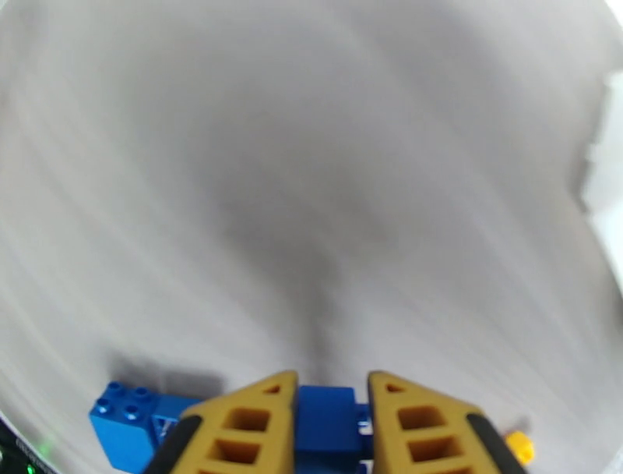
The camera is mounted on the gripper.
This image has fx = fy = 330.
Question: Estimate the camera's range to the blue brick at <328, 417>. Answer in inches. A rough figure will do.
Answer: Close to 3 inches.

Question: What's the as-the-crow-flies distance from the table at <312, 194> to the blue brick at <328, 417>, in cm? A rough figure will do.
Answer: They're about 9 centimetres apart.

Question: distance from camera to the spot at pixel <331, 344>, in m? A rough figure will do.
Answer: Its depth is about 0.14 metres.

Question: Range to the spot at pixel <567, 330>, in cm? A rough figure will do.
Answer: The camera is 18 centimetres from the spot at pixel <567, 330>.

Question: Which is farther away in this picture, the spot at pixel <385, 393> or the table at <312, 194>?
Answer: The farther one is the table at <312, 194>.

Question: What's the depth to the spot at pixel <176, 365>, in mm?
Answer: Looks like 130 millimetres.

